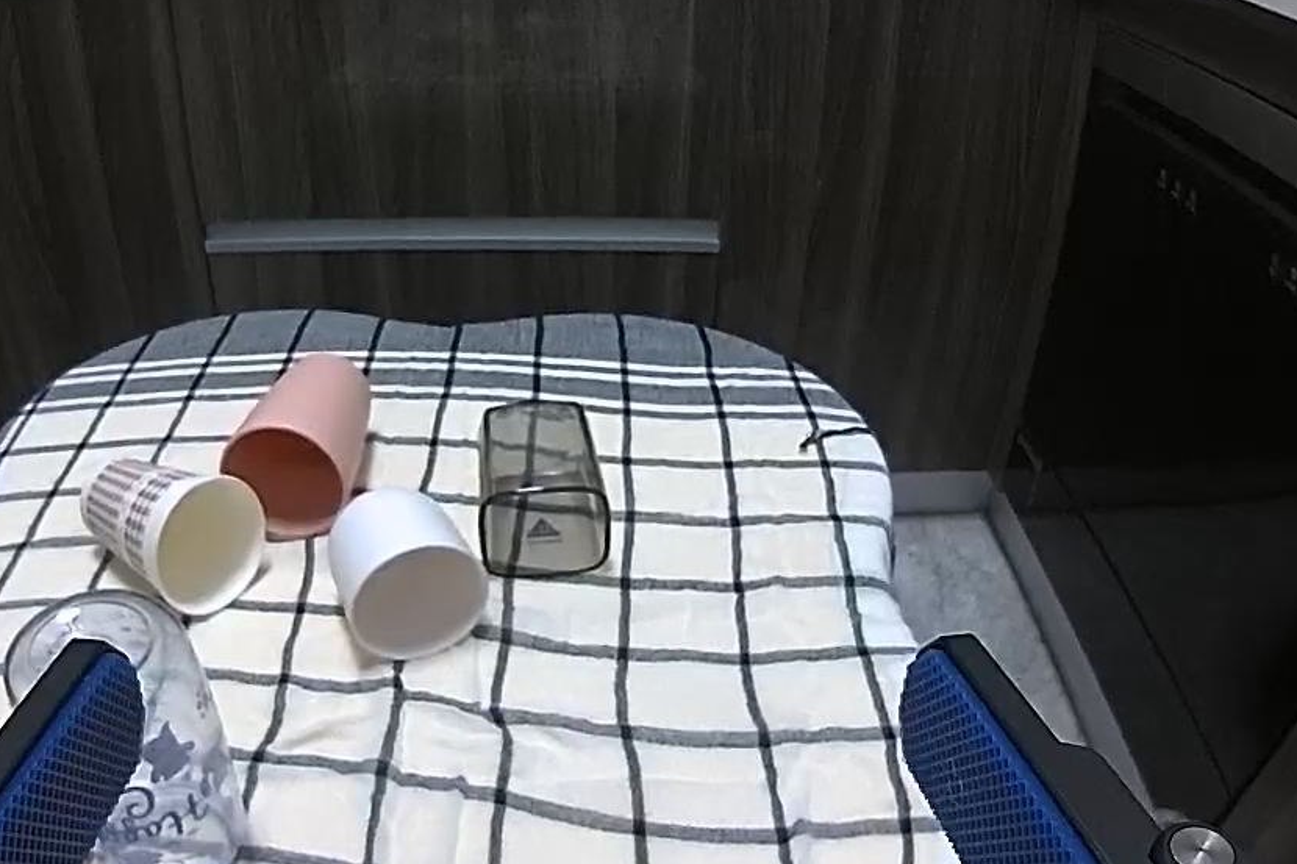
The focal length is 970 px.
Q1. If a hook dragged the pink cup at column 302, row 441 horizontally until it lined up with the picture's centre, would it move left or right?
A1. right

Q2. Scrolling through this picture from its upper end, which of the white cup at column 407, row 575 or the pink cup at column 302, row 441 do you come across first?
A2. the pink cup

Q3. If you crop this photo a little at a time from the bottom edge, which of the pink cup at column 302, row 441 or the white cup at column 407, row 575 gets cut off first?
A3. the white cup

